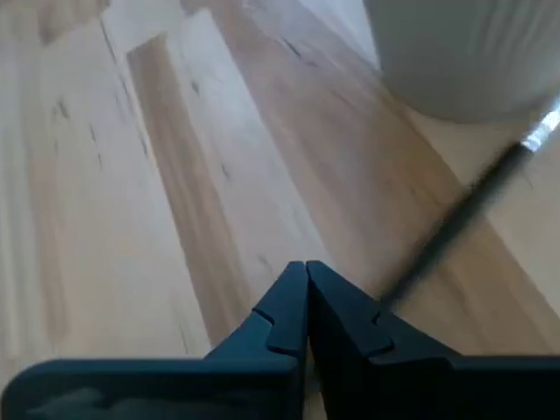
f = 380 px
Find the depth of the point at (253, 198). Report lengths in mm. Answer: approximately 128 mm
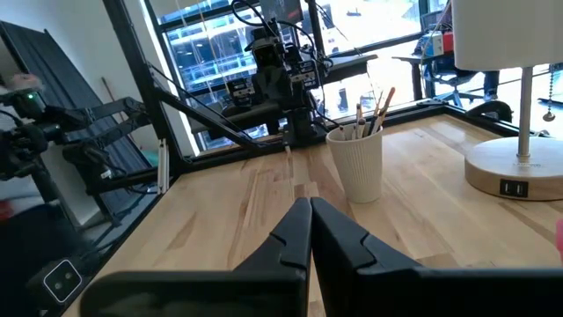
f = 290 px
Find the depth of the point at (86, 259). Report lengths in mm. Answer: approximately 445 mm
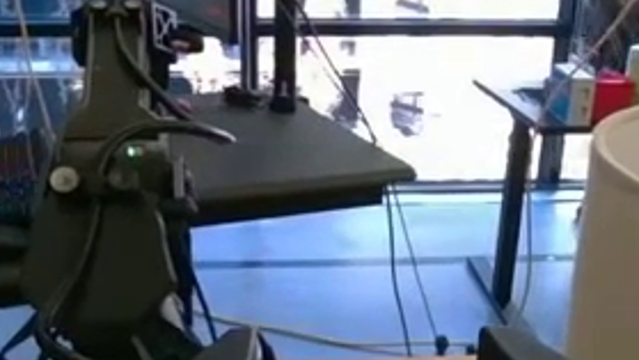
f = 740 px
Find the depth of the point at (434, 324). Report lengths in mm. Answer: approximately 2694 mm
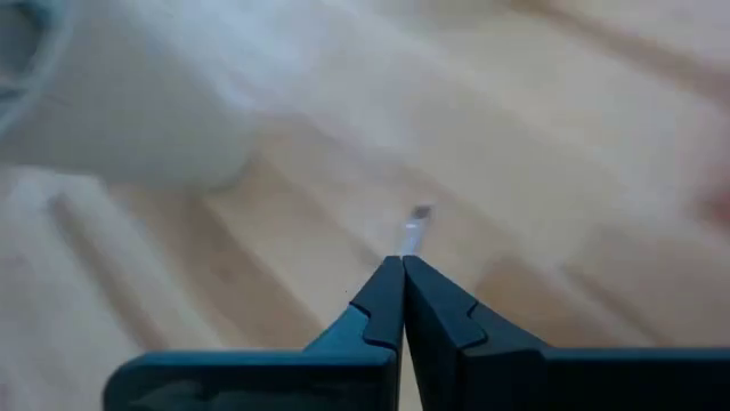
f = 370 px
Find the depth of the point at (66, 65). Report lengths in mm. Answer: approximately 108 mm
